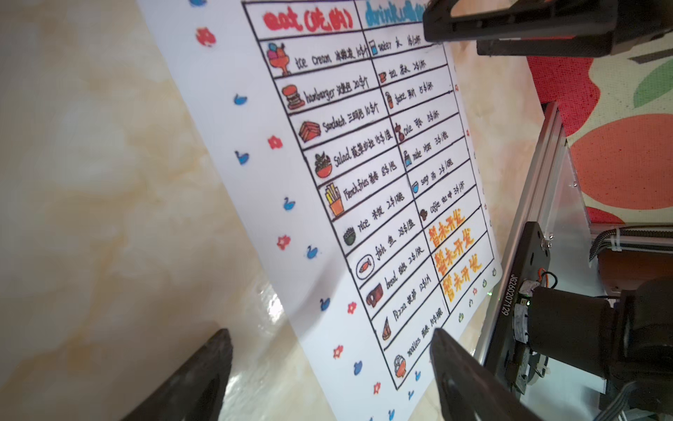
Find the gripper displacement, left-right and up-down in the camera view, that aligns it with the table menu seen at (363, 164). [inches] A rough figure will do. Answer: right: 1 inch and up: 2 inches
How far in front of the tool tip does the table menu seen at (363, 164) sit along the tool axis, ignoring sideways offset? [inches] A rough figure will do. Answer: 3 inches
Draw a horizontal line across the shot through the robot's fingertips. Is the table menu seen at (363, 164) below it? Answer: no
